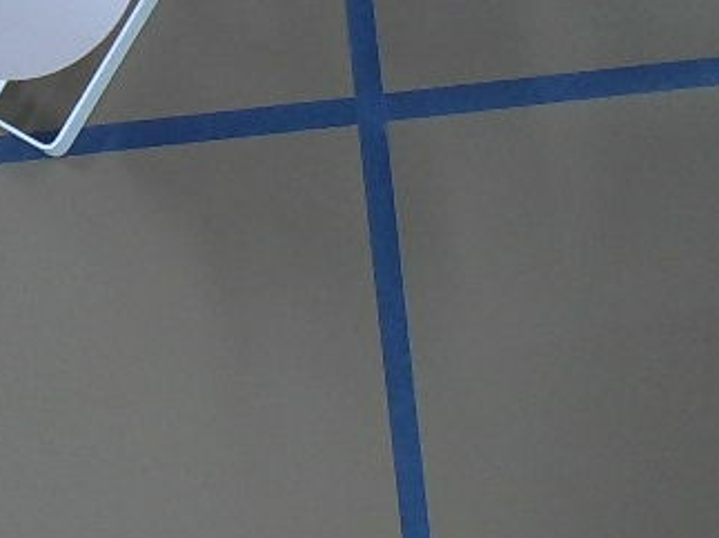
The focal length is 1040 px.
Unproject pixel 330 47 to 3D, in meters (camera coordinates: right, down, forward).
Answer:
(-0.011, -0.079, 0.380)

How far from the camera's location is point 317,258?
14.71 inches

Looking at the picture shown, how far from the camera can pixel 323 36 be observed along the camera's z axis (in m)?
0.380

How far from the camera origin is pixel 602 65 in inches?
15.16

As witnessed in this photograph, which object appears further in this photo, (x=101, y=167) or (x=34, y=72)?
(x=101, y=167)

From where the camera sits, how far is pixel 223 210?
0.373m

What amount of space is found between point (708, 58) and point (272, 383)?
0.194m

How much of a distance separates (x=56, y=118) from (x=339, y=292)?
0.119 metres

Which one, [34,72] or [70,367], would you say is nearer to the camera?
[34,72]

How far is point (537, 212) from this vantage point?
0.379 metres

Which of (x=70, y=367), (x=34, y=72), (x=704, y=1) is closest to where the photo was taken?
(x=34, y=72)

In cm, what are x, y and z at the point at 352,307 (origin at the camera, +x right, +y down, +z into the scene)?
(-0.3, 1.4, 37.3)

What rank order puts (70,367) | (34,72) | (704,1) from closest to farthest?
(34,72)
(70,367)
(704,1)

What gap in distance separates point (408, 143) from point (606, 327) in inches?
3.82

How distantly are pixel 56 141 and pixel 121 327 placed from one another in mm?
70

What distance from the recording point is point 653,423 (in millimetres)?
376

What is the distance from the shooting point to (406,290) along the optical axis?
0.375 meters

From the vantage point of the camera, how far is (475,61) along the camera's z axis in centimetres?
38.2

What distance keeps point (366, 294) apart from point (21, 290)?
0.407 feet

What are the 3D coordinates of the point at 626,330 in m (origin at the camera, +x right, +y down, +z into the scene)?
(0.095, 0.022, 0.378)

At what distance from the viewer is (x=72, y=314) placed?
1.204 feet

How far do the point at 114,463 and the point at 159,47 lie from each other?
0.494 feet
